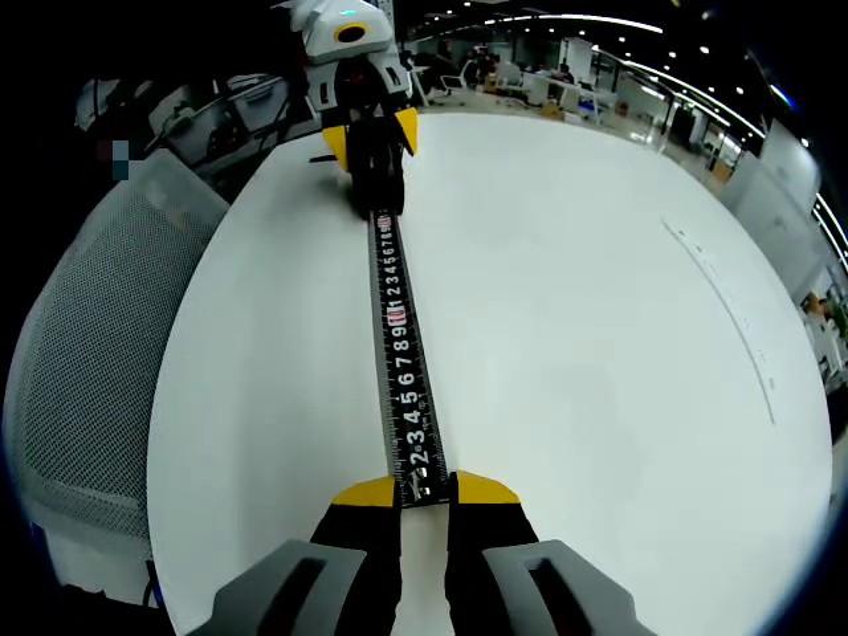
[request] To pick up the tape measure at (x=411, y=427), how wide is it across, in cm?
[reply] 2.5 cm.
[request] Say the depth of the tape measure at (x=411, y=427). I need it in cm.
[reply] 12.5 cm.
